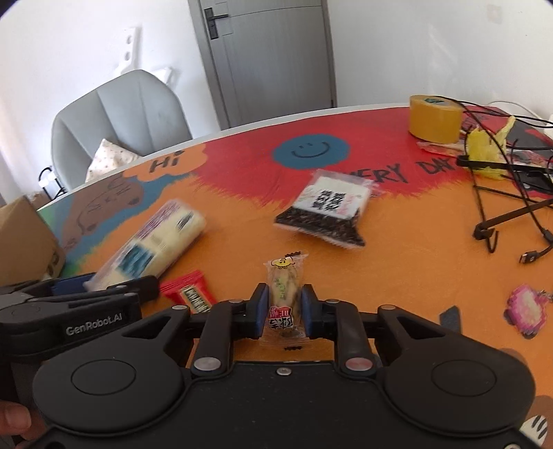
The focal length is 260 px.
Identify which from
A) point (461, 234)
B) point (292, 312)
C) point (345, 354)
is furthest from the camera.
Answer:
point (461, 234)

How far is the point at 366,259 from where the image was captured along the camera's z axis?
0.605 feet

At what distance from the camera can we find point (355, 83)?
1.329m

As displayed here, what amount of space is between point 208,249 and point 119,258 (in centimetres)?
7.9

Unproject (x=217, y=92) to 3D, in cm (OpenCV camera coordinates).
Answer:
(-45.4, -92.3, 154.9)

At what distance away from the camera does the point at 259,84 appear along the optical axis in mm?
1573

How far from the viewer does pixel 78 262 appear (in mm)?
230

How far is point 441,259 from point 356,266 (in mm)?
69

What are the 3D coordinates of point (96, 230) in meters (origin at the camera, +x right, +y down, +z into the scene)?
(-0.239, 0.004, 0.266)

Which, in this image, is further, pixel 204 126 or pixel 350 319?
pixel 204 126

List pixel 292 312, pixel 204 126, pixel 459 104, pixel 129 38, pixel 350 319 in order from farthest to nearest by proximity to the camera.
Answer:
pixel 204 126 > pixel 129 38 > pixel 459 104 > pixel 292 312 > pixel 350 319

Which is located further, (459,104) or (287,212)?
(459,104)

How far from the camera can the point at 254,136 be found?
0.364 m

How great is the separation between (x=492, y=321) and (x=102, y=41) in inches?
82.55

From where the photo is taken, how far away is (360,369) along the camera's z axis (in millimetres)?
54

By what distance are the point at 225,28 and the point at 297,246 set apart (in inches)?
66.92

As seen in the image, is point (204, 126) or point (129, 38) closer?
point (129, 38)

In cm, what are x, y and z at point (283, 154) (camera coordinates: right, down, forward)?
(-0.1, -9.0, 31.0)

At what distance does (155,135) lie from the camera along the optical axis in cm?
75.1

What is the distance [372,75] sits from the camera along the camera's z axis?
109.1 cm

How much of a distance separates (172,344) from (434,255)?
186 millimetres

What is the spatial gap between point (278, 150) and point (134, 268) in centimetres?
22.4

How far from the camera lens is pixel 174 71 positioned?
1373mm
